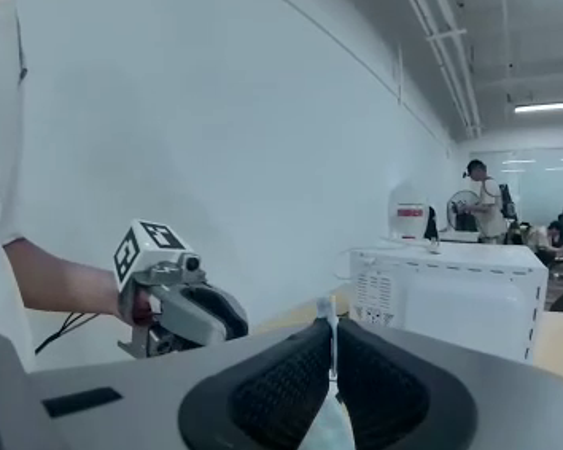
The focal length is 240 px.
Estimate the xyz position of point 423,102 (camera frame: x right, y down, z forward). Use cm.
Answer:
(170.5, -150.9, 236.5)

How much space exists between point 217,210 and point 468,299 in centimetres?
77.3

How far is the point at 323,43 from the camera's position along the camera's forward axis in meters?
1.117

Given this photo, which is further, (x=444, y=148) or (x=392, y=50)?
(x=444, y=148)

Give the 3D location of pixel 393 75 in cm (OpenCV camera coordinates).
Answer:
(96.7, -135.5, 175.1)

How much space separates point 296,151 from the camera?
1066 millimetres

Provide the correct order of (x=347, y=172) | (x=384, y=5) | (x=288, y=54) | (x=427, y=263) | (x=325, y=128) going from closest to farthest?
(x=427, y=263), (x=288, y=54), (x=325, y=128), (x=347, y=172), (x=384, y=5)

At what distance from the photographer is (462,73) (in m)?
2.031

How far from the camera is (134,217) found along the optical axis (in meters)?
0.661

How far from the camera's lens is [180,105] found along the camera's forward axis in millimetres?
712

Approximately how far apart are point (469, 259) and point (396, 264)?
16.7cm

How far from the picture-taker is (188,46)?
2.261ft

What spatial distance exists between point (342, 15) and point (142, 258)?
1776 millimetres

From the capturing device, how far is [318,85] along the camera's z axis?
3.697 ft

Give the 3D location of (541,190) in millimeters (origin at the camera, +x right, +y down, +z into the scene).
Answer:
(4865, -558, 2875)

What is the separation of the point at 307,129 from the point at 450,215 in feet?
12.658

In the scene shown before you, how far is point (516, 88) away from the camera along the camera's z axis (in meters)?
2.709

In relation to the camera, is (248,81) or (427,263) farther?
(248,81)

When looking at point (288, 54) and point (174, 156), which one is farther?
point (288, 54)

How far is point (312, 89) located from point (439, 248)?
0.987 meters

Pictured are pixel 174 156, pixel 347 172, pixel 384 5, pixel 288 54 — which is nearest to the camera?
pixel 174 156

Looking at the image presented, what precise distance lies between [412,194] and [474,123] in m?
3.447

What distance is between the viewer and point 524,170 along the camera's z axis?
3.114m
